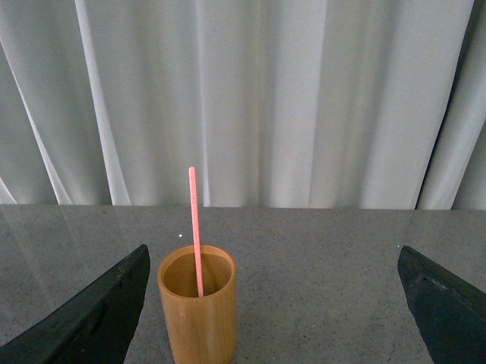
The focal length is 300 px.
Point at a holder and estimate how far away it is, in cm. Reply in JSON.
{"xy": [196, 318], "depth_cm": 28.9}
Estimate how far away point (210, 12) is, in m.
0.454
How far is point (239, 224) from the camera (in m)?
0.596
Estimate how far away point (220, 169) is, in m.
0.604
